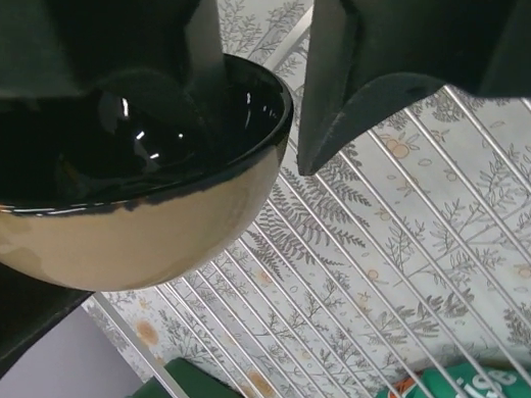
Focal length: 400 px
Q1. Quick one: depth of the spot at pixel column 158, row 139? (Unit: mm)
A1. 172

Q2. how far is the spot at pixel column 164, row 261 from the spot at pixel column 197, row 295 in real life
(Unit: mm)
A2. 367

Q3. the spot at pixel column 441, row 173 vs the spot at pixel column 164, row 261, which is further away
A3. spot at pixel column 441, row 173

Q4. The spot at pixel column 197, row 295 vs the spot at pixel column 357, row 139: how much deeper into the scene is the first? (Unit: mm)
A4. 162

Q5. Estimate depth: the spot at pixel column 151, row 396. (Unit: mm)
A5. 464

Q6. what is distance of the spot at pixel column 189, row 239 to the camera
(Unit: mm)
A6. 100

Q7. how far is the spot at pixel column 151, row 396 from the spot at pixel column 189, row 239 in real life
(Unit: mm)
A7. 443

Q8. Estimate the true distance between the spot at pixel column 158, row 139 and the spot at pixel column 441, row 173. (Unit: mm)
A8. 192

